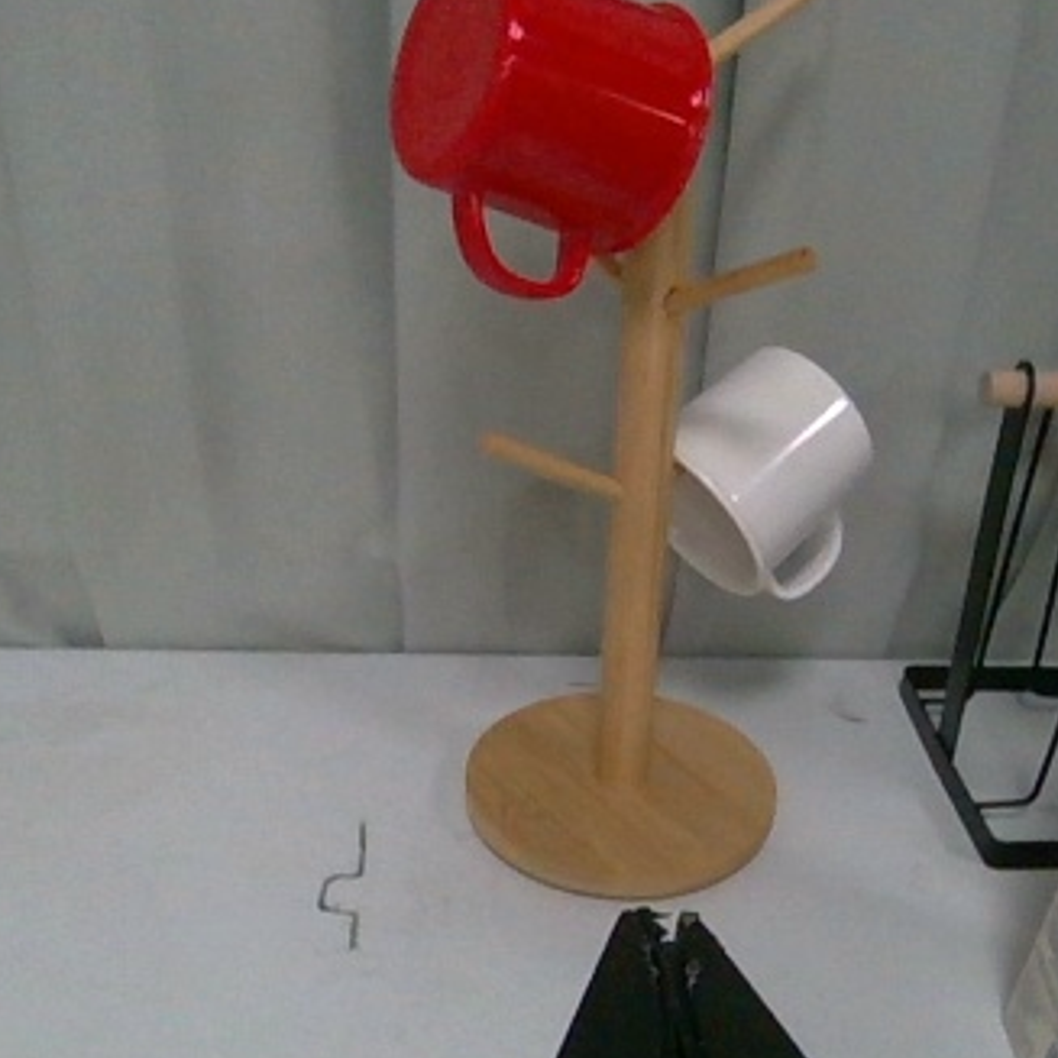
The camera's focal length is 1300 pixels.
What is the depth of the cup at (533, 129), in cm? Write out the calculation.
Real size ≈ 9.0 cm
Edges: (394, 81), (687, 182)
Apparent size = √((687 − 394)² + (182 − 81)²) = 310 px
Distance = focal length × real size / apparent size = 1300 × 9.0 / 310 = 37.7 cm
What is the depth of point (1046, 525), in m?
0.554
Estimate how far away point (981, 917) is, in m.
0.481
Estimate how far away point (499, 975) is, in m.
0.452
